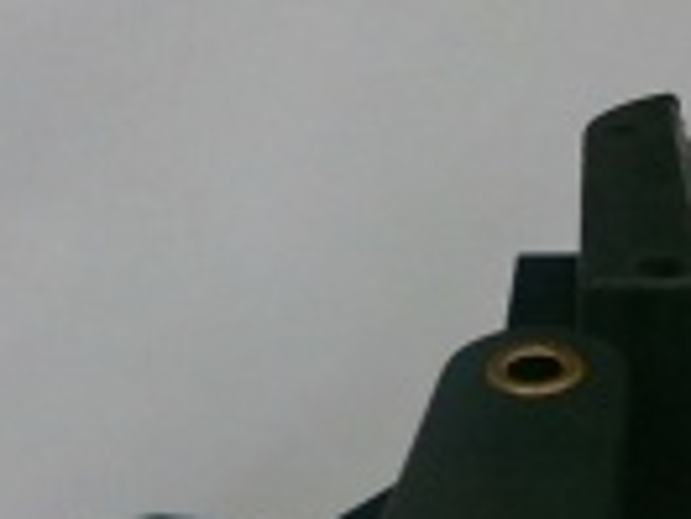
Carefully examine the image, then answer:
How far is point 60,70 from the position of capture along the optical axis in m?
0.319

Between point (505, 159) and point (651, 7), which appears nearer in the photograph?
point (505, 159)

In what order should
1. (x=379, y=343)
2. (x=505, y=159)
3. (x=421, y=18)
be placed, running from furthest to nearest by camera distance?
1. (x=421, y=18)
2. (x=505, y=159)
3. (x=379, y=343)

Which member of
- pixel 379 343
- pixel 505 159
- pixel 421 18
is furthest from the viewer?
pixel 421 18

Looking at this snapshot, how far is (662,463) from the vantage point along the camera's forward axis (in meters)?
0.081

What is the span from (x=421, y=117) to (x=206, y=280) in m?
0.081

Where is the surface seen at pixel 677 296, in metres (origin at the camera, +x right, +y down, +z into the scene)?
(0.024, 0.003, 0.079)

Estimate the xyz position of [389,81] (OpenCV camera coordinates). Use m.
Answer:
(0.013, -0.051, 0.329)

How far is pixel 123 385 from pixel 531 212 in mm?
110

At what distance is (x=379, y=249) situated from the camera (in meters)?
0.287

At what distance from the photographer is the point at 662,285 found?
7.9 cm

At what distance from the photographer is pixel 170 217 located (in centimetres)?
28.8

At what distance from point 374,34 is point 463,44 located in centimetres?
2.7

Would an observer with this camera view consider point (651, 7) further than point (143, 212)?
Yes

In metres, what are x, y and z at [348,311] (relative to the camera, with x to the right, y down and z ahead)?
(0.002, 0.012, 0.273)

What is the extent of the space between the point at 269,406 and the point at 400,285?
4.5 centimetres

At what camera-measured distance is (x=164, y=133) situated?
0.307 meters

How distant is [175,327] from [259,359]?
20 millimetres

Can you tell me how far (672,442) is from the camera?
0.080 metres

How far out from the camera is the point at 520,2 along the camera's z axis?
36.1 cm

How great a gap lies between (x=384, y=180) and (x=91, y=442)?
100 millimetres

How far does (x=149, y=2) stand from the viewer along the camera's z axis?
34.1 centimetres

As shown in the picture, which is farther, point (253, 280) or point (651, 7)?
point (651, 7)
